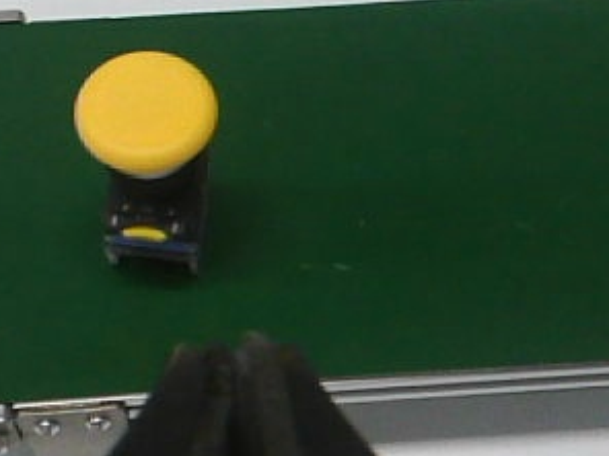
Find the depth of the belt @ (498, 190). Report lengths in inches. A rough figure will do.
Estimated at 14 in.
Which of the yellow button @ (145, 157) or the spot at pixel (229, 97) is the shorter distance from the camera?
The yellow button @ (145, 157), I think.
how far is the belt @ (498, 190) from the yellow button @ (145, 157) in real life
Report lengths in inches. A rough figure will do.
roughly 5 in
Measure the straight-line distance from the spot at pixel (513, 124) to the spot at pixel (217, 300). Report lengths in inches. A rough figure will do.
Looks like 5 in.
Which is farther out, the spot at pixel (513, 124) or the spot at pixel (194, 259)?
The spot at pixel (513, 124) is deeper.
Determine whether the spot at pixel (217, 300) is located at a distance greater than 5.6 in from the camera. Return a boolean.
true
Of the spot at pixel (157, 120) and the spot at pixel (311, 358), which lies nearer to the camera?
Pretty sure it's the spot at pixel (157, 120).
